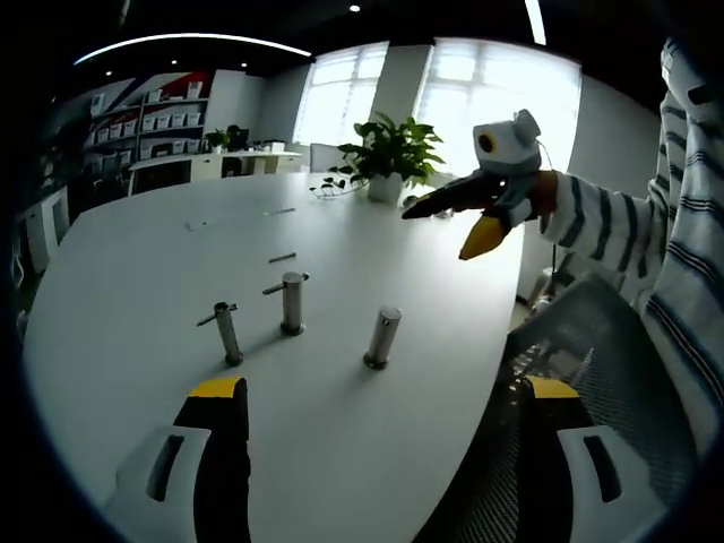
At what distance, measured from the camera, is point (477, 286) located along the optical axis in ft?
1.44

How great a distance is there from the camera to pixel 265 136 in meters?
4.05

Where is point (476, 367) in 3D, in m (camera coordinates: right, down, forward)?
(0.117, 0.109, 0.252)

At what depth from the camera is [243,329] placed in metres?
0.22

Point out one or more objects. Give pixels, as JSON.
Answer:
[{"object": "striped sleeve", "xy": [611, 226]}]

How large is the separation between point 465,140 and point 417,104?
0.72 metres

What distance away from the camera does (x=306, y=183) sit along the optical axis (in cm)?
95.1

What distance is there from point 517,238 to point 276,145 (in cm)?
357.6

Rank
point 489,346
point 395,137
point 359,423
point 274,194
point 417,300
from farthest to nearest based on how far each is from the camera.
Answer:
point 395,137, point 274,194, point 417,300, point 489,346, point 359,423

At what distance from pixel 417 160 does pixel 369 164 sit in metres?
0.18

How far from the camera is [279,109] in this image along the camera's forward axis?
141.98 inches

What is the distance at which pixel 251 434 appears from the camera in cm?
13.3

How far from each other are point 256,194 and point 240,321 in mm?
616

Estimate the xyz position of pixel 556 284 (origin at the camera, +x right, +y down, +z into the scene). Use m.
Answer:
(1.027, 0.052, 1.100)

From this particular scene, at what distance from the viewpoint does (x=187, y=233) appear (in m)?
0.37

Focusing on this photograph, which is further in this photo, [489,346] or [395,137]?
[395,137]

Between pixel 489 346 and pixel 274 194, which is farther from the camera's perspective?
pixel 274 194

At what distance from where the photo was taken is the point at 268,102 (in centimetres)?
375.1
